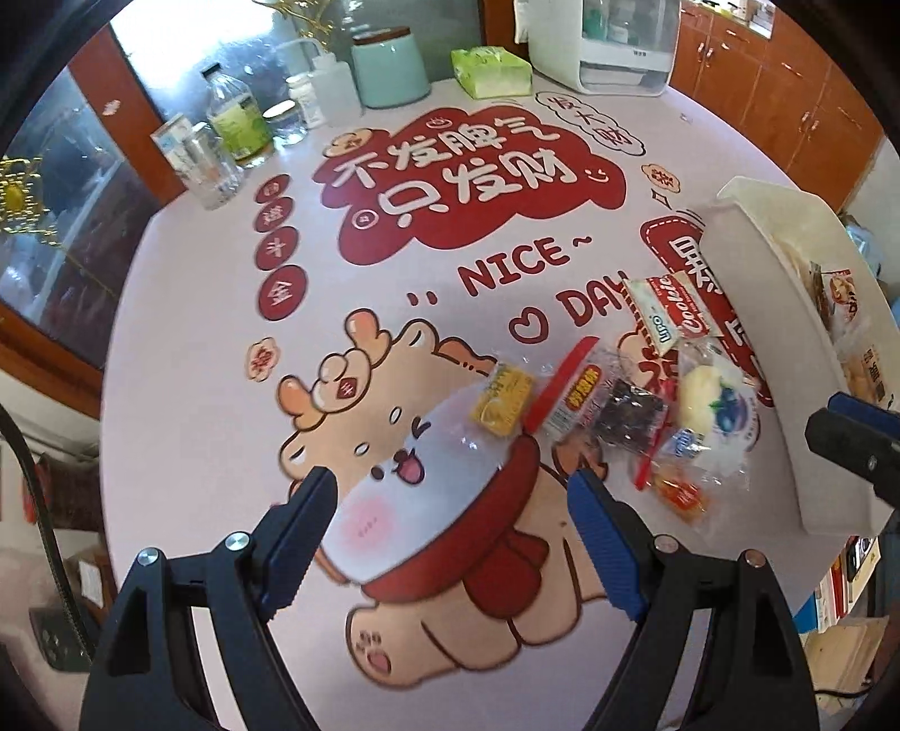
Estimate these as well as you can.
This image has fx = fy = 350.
Q1. If every pixel's y is replaced by the image height minus y, which side of the yellow snack packet at x=501, y=402 does the red-and-white packet at x=667, y=305 land on, left or right?
A1. Right.

Q2. To get the red-and-white packet at x=667, y=305 more centred, should the arm rotate the camera a bit left?
A2. No.

